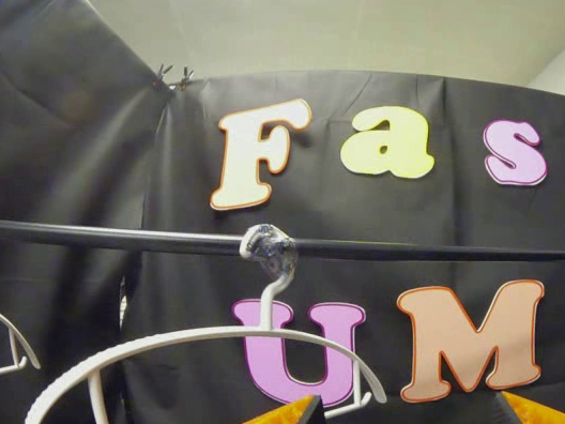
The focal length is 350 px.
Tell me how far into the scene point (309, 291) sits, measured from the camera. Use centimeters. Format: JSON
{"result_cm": 59.7}
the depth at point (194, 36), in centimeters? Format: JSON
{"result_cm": 186.7}
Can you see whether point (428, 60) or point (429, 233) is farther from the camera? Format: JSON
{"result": "point (428, 60)"}
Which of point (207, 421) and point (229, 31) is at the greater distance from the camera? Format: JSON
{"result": "point (229, 31)"}
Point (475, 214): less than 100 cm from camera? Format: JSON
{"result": true}
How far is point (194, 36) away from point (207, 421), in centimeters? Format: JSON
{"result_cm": 217.0}
